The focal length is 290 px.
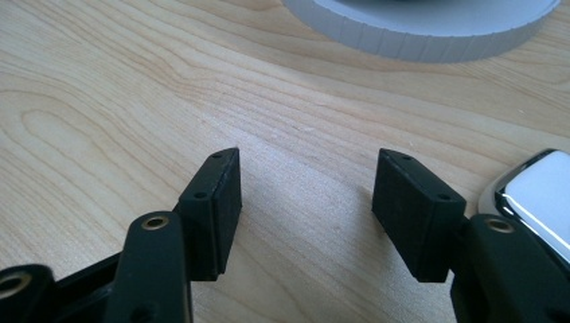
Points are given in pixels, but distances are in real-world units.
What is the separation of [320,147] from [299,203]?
0.03 meters

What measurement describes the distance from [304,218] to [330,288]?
2.5cm

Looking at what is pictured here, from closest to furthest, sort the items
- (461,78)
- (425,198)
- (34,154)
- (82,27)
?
(425,198) < (34,154) < (461,78) < (82,27)

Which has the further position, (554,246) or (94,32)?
(94,32)

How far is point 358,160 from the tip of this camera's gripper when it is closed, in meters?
0.02

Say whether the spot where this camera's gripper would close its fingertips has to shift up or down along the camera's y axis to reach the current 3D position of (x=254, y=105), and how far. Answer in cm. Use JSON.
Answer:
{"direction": "up", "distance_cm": 3.4}

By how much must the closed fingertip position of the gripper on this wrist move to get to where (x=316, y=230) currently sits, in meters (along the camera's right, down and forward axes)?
(0.003, 0.016, -0.009)

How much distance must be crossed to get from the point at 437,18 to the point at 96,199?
0.17 meters

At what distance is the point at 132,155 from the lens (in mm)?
119

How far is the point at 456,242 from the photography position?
68mm

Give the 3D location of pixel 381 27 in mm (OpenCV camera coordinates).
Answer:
(46, -63, 136)

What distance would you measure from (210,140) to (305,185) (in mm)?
44

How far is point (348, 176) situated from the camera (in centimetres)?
11.4

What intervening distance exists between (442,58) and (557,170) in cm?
7.1

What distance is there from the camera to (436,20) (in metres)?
0.14

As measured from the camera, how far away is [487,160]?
0.384 feet

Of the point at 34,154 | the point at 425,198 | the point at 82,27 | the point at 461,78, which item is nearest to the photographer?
the point at 425,198

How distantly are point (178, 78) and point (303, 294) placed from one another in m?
0.11

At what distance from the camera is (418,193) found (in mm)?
71

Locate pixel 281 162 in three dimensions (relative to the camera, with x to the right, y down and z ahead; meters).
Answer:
(-0.001, 0.000, 0.117)

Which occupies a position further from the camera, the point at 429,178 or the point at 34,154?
the point at 34,154

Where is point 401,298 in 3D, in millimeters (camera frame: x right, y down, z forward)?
(37, 43, 92)

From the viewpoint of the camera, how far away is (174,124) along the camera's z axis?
126 millimetres

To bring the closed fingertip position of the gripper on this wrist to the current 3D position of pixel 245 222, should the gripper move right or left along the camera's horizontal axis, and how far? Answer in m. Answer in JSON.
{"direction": "left", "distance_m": 0.023}

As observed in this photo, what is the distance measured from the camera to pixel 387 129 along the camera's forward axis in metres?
0.12

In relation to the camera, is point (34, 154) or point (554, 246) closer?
point (554, 246)

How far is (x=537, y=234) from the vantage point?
3.42 inches
